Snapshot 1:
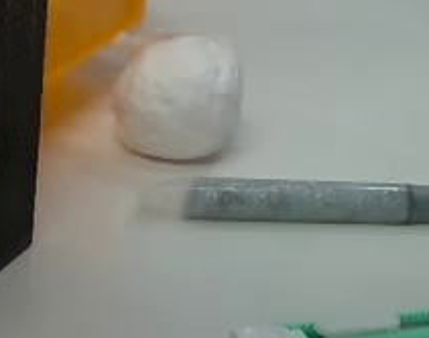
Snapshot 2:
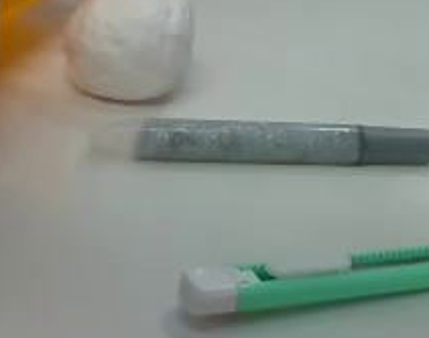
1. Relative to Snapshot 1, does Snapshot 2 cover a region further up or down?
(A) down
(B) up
(A) down
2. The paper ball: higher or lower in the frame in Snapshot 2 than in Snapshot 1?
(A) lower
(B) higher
(B) higher
